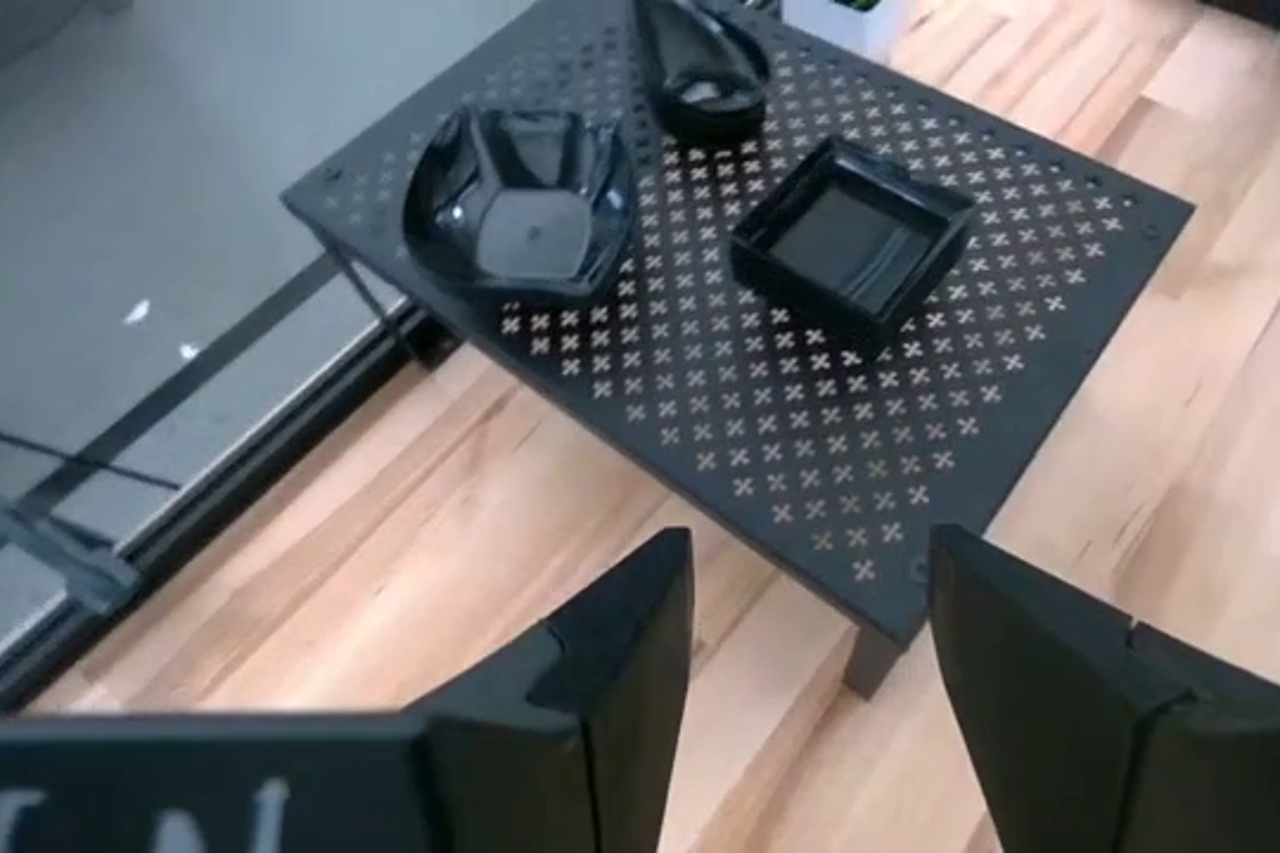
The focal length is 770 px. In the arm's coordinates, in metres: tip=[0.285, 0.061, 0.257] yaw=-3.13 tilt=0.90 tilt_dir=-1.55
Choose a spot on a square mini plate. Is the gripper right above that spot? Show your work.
Square mini plate: pixel (847, 245)
Going straight down, the gripper lands at: (780, 791)
Gap right in the picture ≈ 0.024 m
Gap up in the picture ≈ 0.156 m
Picture right, in the arm's axes = (cos(yaw), sin(yaw)) = (cos(-3.13), sin(-3.13)) = (-1.000, -0.012)
Picture up, in the arm's axes = (-sin(yaw), cos(yaw)) = (0.012, -1.000)
Move = gap right * picture right + gap up * picture up = 0.024 * (-1.000, -0.012) + 0.156 * (0.012, -1.000) = (-0.022, -0.156) m
Target = tip + move = (0.285, 0.061) + (-0.022, -0.156) = (0.263, -0.095) m
Distance to move = sqrt((-0.022)^2 + (-0.156)^2) = 0.158 m
Lined up (within 0.02 m)? 0.158 >= 0.02, so no
